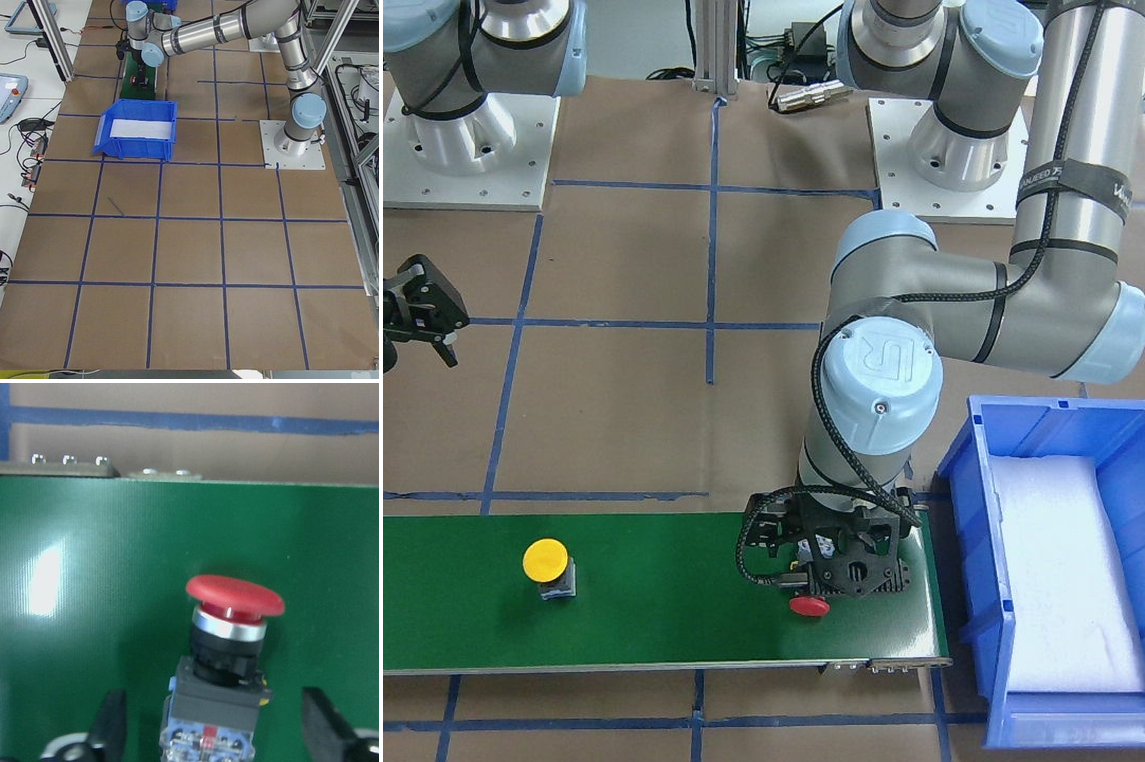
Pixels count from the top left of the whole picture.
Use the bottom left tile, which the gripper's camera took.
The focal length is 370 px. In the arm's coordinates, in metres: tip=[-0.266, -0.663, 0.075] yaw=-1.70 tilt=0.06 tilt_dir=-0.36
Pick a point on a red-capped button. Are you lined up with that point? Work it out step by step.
Red-capped button: at (235, 598)
Where the gripper would land: (211, 704)
Error right in the picture ~ 0.009 m
Error up in the picture ~ 0.047 m
Picture right, in the arm's axes = (cos(yaw), sin(yaw)) = (cos(-1.70), sin(-1.70)) = (-0.129, -0.992)
Picture up, in the arm's axes = (-sin(yaw), cos(yaw)) = (0.992, -0.129)
Move = error right * picture right + error up * picture up = 0.009 * (-0.129, -0.992) + 0.047 * (0.992, -0.129) = (0.045, -0.015) m
New position = tip + move = (-0.266, -0.663) + (0.045, -0.015) = (-0.221, -0.678) m
Distance to move = sqrt(0.045**2 + (-0.015)**2) = 0.047 m
Lined up (within 0.02 m)? 0.047 >= 0.02, so no
